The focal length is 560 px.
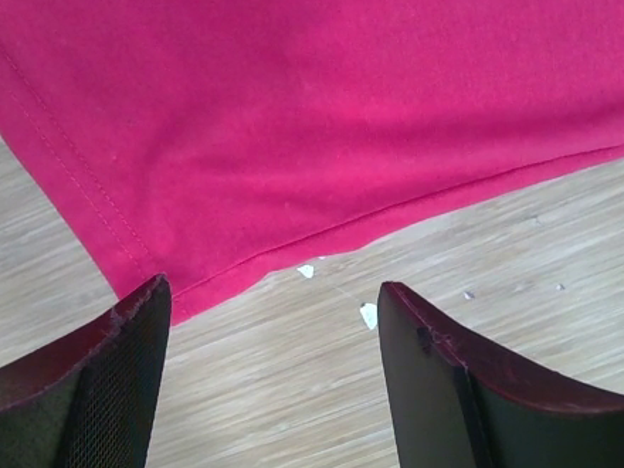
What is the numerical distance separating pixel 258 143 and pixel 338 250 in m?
0.056

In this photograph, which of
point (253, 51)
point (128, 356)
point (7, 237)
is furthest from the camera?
point (7, 237)

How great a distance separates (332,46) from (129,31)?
0.224ft

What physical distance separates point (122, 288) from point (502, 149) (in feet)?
0.536

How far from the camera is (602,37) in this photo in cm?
20.3

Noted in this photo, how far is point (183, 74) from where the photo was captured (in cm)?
19.0

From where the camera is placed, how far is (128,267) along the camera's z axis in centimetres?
22.6

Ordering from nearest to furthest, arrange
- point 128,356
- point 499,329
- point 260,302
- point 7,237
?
point 128,356
point 7,237
point 260,302
point 499,329

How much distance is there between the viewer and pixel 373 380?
288 mm

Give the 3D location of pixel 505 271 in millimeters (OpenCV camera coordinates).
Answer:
(89, 17, 259)

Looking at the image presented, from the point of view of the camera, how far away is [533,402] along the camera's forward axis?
7.1 cm

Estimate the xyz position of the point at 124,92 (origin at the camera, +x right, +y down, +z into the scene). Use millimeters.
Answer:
(-65, -49, 190)

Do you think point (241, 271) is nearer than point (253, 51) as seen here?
No

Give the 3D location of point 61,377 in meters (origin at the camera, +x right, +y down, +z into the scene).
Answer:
(-0.037, 0.021, 0.081)

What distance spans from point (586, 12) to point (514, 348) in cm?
16.4

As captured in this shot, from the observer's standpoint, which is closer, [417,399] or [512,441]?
[512,441]

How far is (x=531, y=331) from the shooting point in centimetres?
28.3

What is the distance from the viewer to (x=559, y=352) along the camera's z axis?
294 millimetres

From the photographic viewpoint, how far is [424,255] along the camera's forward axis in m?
0.248

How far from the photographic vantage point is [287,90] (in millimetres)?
198

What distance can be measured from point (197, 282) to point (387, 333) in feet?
0.361

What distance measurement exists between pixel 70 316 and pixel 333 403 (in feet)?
0.454

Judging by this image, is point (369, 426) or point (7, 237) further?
point (369, 426)
